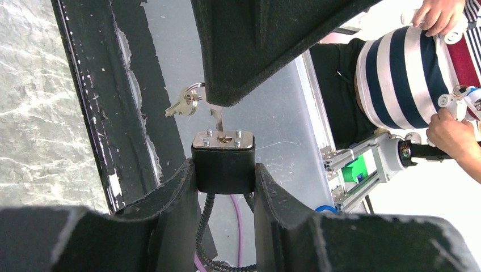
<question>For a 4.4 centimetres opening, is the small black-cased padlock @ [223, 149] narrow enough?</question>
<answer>Yes.</answer>
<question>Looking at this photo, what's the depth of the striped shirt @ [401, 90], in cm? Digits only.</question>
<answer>78.0</answer>
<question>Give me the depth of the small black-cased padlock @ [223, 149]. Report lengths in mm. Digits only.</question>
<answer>121</answer>
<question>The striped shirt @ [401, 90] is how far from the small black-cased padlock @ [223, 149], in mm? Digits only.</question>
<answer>859</answer>
